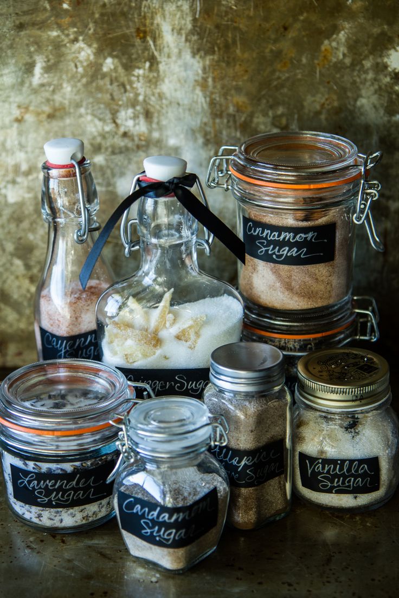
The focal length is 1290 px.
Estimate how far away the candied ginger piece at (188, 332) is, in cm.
101.2
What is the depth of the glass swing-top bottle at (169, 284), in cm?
102.3
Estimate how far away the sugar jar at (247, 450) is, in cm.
96.0
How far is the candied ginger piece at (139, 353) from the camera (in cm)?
101.0
